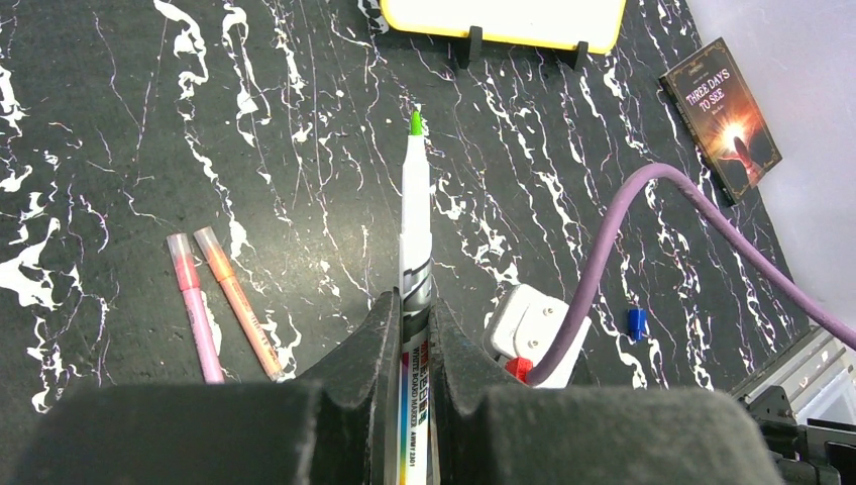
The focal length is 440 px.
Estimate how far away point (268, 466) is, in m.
0.030
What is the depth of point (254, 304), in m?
0.321
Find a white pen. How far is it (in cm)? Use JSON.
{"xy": [414, 241], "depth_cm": 12.9}
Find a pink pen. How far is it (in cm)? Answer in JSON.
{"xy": [180, 247], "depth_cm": 29.8}
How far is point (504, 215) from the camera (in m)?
0.434
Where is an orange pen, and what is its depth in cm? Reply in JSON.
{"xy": [218, 262], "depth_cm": 30.7}
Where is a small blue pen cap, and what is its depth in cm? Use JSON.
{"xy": [637, 317], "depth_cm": 47.6}
